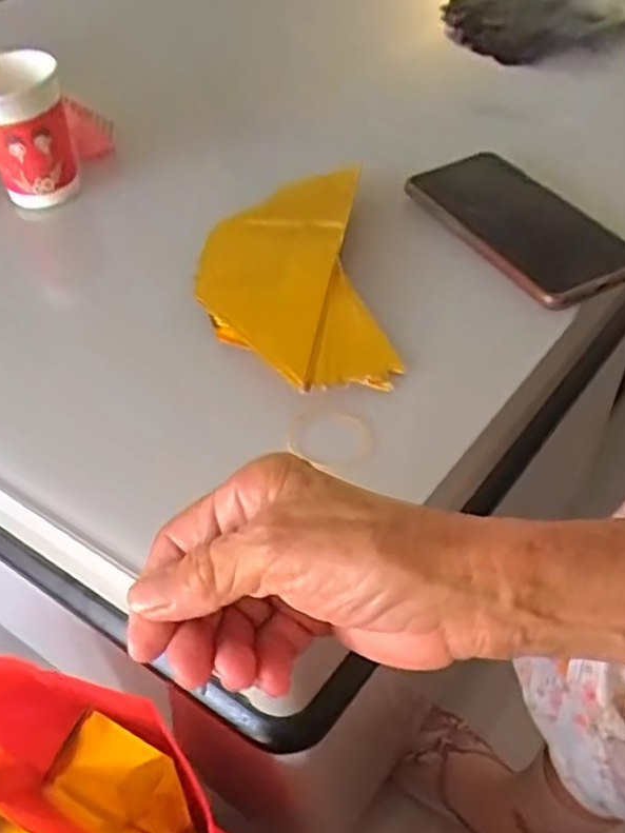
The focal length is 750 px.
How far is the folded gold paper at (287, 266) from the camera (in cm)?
45.1
